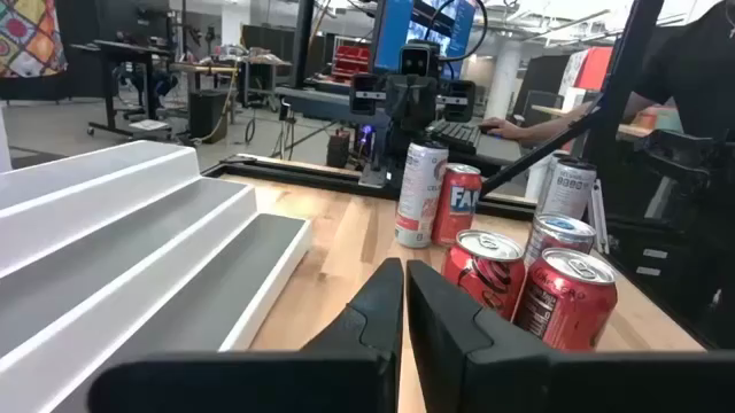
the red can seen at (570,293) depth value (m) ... 0.266
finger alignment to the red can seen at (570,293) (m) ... right 0.133, then down 0.091
